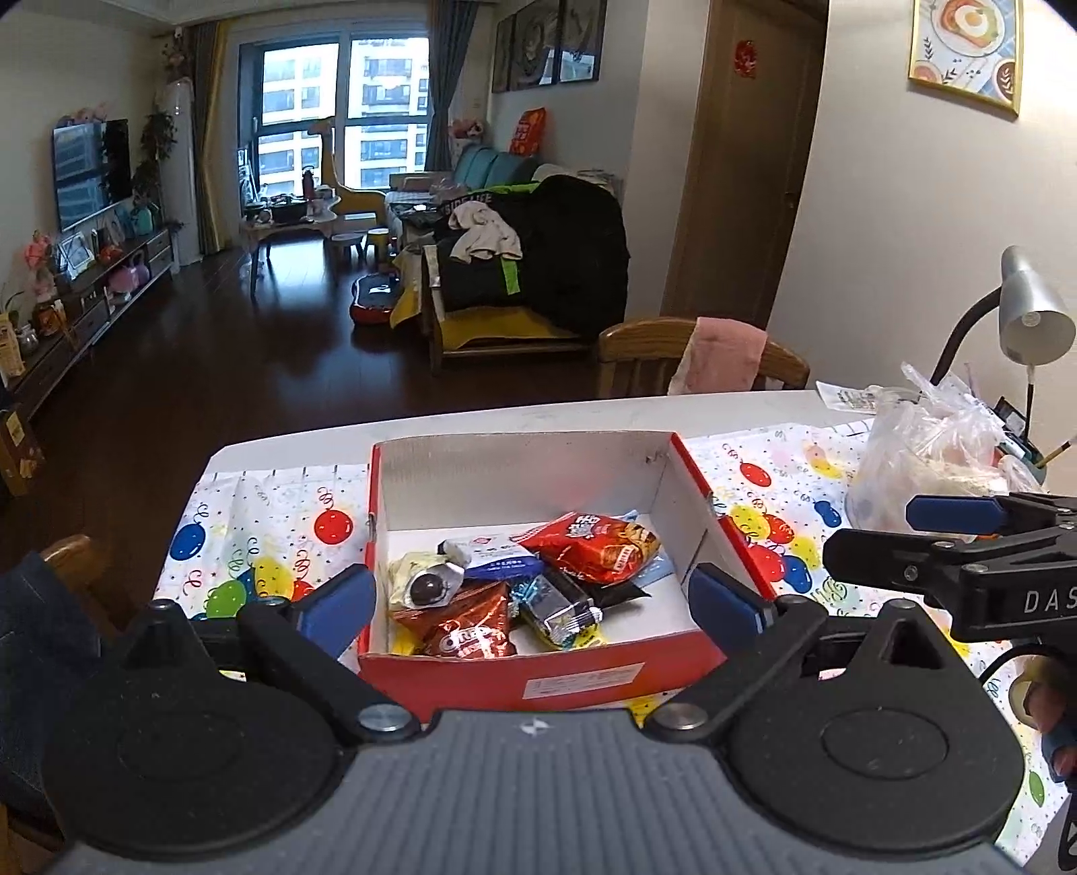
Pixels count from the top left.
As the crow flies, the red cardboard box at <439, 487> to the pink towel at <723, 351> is 695 mm.
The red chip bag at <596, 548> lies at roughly 396 mm from the camera.
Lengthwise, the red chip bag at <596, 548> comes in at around 108 mm.
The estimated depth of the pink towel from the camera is 927 mm.
